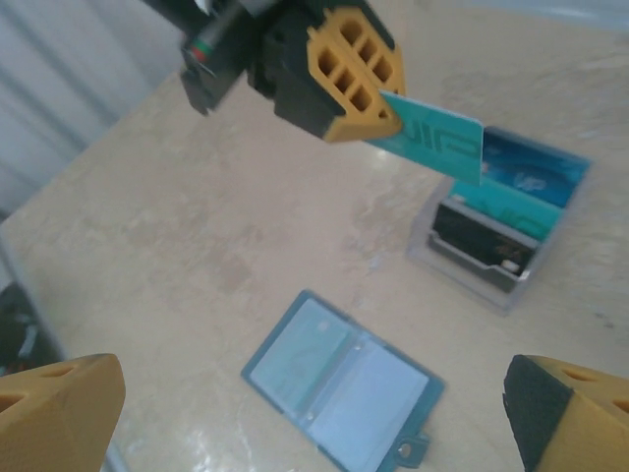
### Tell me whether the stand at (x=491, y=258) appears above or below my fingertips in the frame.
The stand at (x=491, y=258) appears above the fingertips in the frame.

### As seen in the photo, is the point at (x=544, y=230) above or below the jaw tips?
The point at (x=544, y=230) appears above the jaw tips in the photo.

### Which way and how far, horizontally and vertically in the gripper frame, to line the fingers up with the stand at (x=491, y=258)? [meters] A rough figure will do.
The gripper should go 0.15 meters right and 0.09 meters down.

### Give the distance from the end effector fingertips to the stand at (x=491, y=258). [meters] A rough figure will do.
Something like 0.28 meters.

